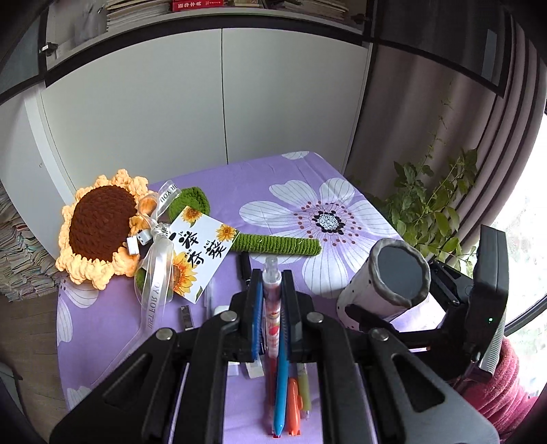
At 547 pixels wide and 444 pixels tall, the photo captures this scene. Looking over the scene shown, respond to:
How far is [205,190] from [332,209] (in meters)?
0.225

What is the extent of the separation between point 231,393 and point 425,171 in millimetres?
641

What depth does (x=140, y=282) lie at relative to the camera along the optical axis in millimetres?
202

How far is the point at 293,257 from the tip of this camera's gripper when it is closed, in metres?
0.153

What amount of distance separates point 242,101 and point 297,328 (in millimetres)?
596

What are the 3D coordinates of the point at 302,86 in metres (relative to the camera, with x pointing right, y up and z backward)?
(0.087, 0.428, -0.550)

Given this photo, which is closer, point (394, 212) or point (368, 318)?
point (368, 318)

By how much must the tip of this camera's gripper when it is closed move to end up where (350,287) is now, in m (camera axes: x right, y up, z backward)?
(0.077, -0.030, -0.065)

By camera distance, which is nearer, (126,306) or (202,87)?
(126,306)

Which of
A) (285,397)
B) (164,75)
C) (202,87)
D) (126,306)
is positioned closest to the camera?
(285,397)

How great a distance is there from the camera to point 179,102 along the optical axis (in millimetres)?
438

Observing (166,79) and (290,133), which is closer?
(166,79)

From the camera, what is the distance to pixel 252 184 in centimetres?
38.1

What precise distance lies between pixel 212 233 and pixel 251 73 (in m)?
0.466

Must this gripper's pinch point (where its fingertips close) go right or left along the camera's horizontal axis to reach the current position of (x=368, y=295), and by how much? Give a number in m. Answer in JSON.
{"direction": "right", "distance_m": 0.082}

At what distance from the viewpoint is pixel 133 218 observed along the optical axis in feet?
0.771

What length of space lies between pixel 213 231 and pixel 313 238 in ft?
0.466

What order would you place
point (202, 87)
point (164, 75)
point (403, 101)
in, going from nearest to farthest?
1. point (164, 75)
2. point (202, 87)
3. point (403, 101)

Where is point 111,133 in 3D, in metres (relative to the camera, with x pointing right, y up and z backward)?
(-0.429, 0.237, -0.392)

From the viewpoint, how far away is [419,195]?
434 mm

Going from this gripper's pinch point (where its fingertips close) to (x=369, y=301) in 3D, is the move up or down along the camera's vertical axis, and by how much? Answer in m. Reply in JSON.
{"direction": "down", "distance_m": 0.033}

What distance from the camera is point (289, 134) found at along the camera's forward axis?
0.668 meters

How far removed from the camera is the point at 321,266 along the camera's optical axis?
10.68 inches

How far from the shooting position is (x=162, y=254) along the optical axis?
0.206 m

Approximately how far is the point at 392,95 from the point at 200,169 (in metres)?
0.738

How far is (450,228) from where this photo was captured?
1.568 ft

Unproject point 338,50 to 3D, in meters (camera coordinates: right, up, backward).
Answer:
(0.209, 0.561, -0.483)
